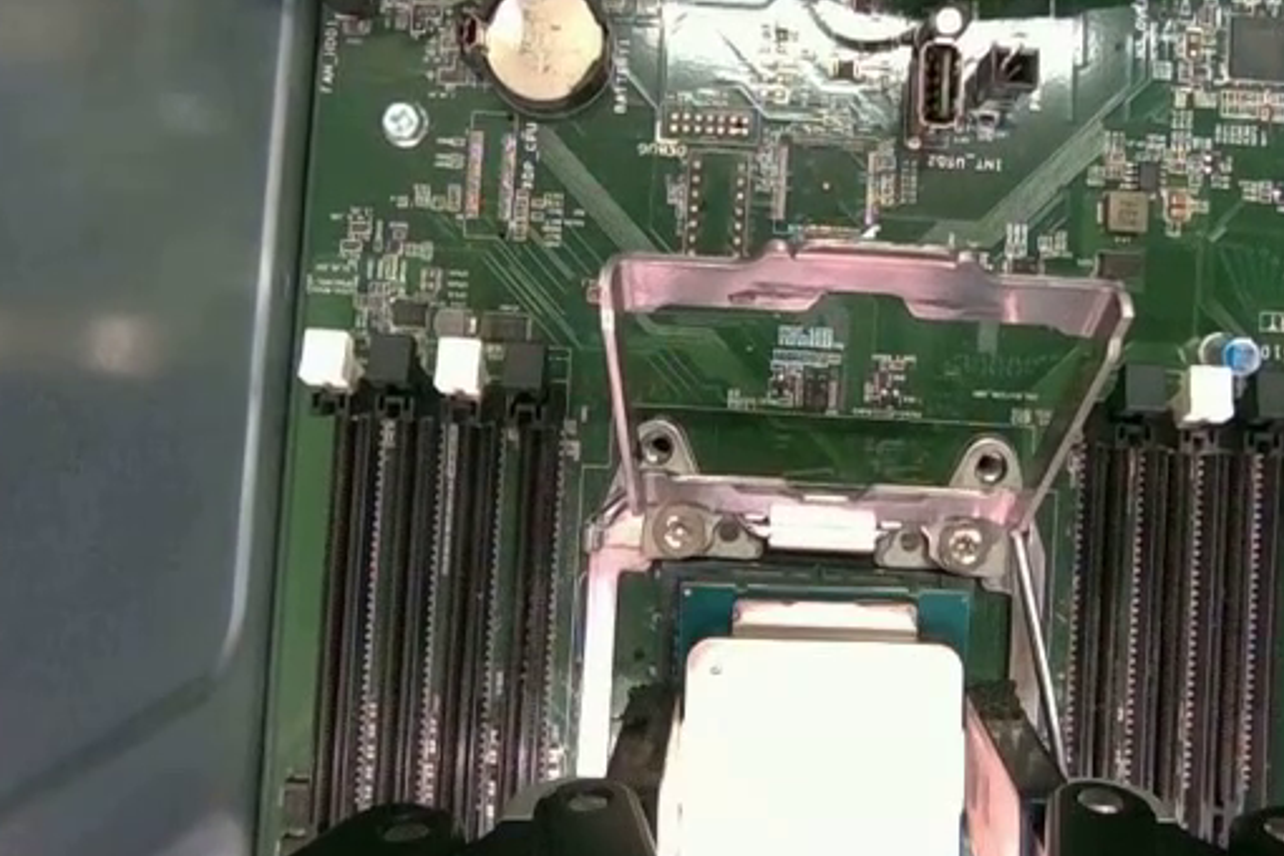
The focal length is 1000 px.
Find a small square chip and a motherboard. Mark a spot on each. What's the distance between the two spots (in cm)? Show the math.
Small square chip: at (1257, 41), depth ≈ 17.1 cm
Motherboard: at (877, 195), depth ≈ 17.0 cm
Offset in the image plane ≈ 7.1 cm
Depth offset = 17.1 − 17.0 = 0.1 cm
Total distance = √(offset in the image plane² + depth offset²) = √(7.1² + 0.1²) = 7.1 cm
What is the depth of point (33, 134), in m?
0.108
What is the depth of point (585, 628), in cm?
16.5
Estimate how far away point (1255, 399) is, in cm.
15.3
